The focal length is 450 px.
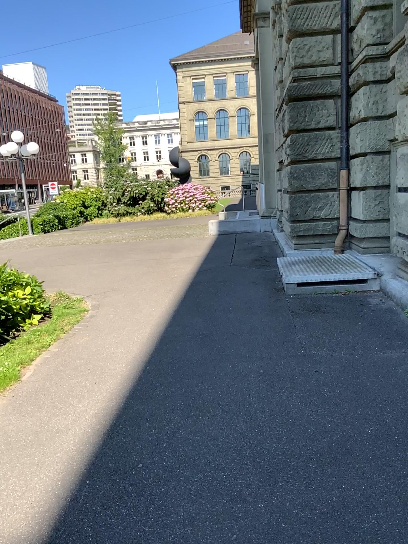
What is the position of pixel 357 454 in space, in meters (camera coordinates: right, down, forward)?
(0.80, 0.98, 2.35)

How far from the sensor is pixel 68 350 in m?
4.16

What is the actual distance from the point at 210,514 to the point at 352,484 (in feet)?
2.26

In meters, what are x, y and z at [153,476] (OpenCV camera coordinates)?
(-0.26, 1.07, 2.30)

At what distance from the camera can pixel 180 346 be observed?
4059mm

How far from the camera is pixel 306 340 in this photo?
3.97 m

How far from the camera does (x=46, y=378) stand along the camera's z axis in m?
3.61

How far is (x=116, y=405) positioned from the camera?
10.1 ft

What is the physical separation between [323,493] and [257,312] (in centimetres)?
280

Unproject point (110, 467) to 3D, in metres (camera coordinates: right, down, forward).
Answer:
(-0.49, 1.07, 2.40)

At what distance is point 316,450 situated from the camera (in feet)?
7.91

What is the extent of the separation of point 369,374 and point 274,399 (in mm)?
768

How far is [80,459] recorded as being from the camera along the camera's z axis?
250 centimetres

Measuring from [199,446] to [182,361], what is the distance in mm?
1236

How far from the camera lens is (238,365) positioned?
3570 millimetres

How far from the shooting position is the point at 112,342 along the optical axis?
4.27 m

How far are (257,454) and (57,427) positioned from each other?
1.29 metres
